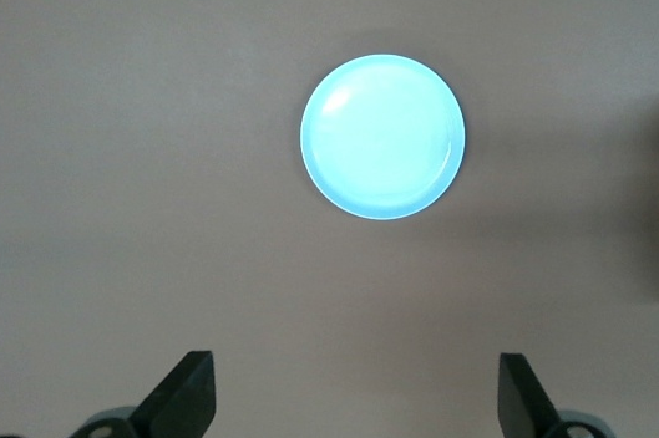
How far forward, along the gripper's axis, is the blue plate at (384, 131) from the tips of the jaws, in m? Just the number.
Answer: 0.403
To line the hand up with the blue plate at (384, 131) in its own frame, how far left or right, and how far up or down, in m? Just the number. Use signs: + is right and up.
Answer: [0.007, 0.104]
